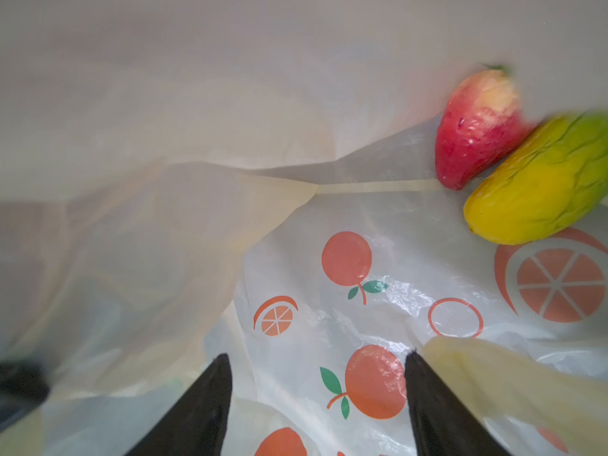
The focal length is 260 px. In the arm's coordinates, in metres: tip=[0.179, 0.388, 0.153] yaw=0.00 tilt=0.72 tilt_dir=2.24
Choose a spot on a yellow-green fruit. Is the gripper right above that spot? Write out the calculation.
Yellow-green fruit: pixel (581, 152)
Going straight down, the gripper lands at: (393, 296)
Offset right in the picture ≈ 0.107 m
Offset up in the picture ≈ 0.085 m
Picture right, in the arm's axes = (cos(yaw), sin(yaw)) = (cos(0.00), sin(0.00)) = (1.000, 0.000)
Picture up, in the arm's axes = (-sin(yaw), cos(yaw)) = (0.000, 1.000)
Move = offset right * picture right + offset up * picture up = 0.107 * (1.000, 0.000) + 0.085 * (0.000, 1.000) = (0.107, 0.085) m
Target = tip + move = (0.179, 0.388) + (0.107, 0.085) = (0.286, 0.473) m
Distance to move = sqrt(0.107^2 + 0.085^2) = 0.137 m
Lined up (within 0.02 m)? 0.137 >= 0.02, so no
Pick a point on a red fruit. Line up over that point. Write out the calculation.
Red fruit: pixel (484, 129)
Going straight down, the gripper lands at: (393, 296)
Offset right in the picture ≈ 0.065 m
Offset up in the picture ≈ 0.104 m
Picture right, in the arm's axes = (cos(yaw), sin(yaw)) = (cos(0.00), sin(0.00)) = (1.000, 0.000)
Picture up, in the arm's axes = (-sin(yaw), cos(yaw)) = (0.000, 1.000)
Move = offset right * picture right + offset up * picture up = 0.065 * (1.000, 0.000) + 0.104 * (0.000, 1.000) = (0.065, 0.104) m
Target = tip + move = (0.179, 0.388) + (0.065, 0.104) = (0.244, 0.492) m
Distance to move = sqrt(0.065^2 + 0.104^2) = 0.123 m
Lined up already (within 0.02 m)? 0.123 >= 0.02, so no
